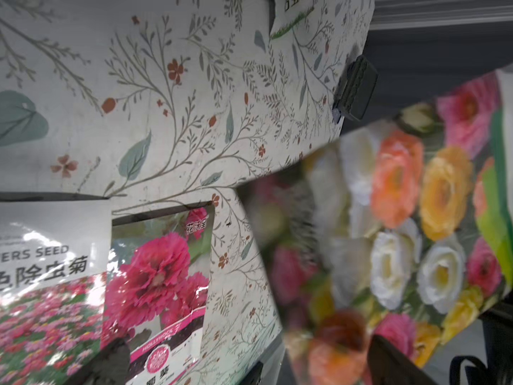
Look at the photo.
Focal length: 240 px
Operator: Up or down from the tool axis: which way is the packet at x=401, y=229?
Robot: up
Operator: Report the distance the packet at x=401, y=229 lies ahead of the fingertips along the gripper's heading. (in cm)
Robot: 1.7 centimetres
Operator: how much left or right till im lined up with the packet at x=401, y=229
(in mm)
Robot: right 60 millimetres
